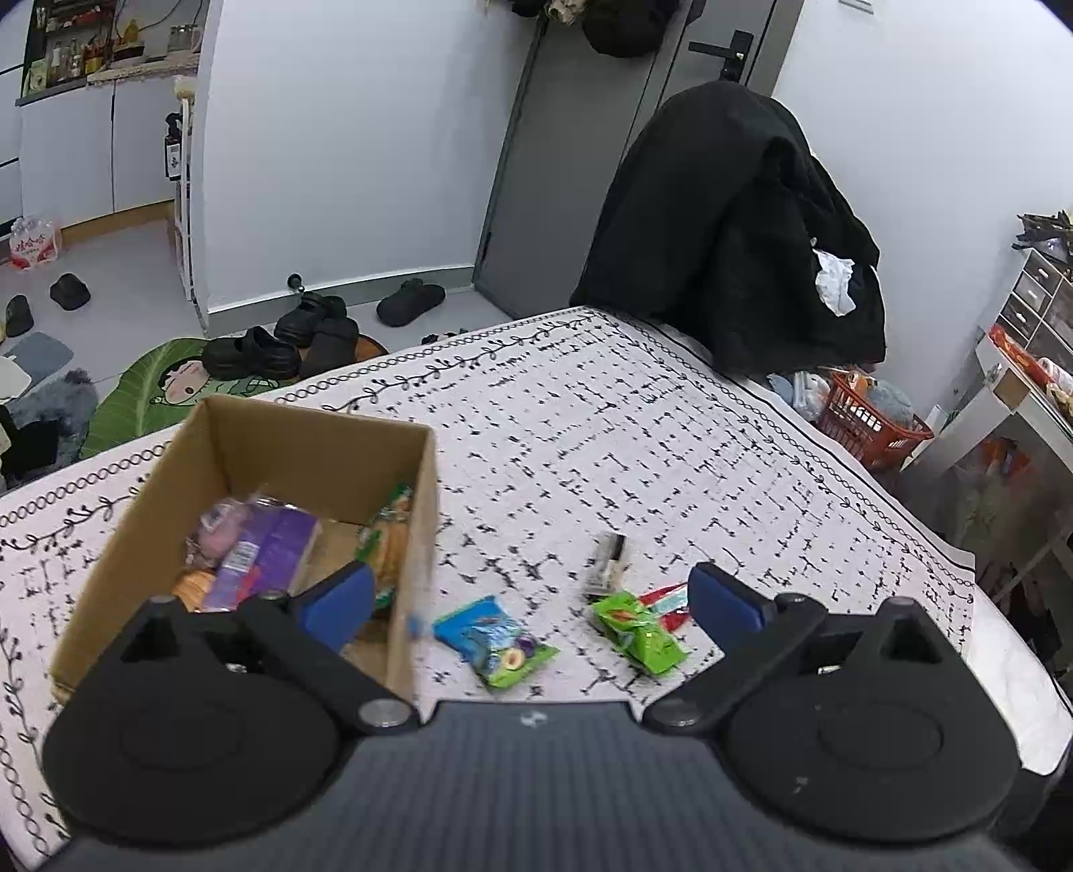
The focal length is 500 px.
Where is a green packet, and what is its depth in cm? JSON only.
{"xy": [638, 628], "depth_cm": 28.1}
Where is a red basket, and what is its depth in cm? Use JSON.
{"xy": [866, 416], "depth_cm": 51.1}
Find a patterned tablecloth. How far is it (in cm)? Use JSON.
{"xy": [604, 430], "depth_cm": 44.8}
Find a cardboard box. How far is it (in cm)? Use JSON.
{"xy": [282, 430], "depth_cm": 26.5}
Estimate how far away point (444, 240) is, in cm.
145.9
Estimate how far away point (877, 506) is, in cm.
45.6
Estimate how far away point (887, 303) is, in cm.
74.5
